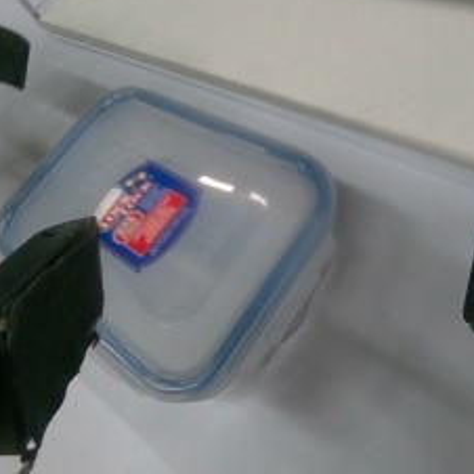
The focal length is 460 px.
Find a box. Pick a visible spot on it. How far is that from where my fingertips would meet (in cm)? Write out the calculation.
Where the fingertips would meet: at (274, 248), depth ~ 11.2 cm
Box: at (173, 231), depth ~ 15.5 cm
Ahead = object depth - fingertip depth = 15.5 - 11.2 = 4.3 cm
Right of the fingertips ~ -3.1 cm
Down from the fingertips ~ -0.3 cm
Straight-line distance = sqrt(ahead**2 + right**2 + down**2) = sqrt(4.3**2 + (-3.1)**2 + (-0.3)**2) = 5.3 cm
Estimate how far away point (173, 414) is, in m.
0.179
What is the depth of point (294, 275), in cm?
13.9
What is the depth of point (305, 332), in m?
0.178
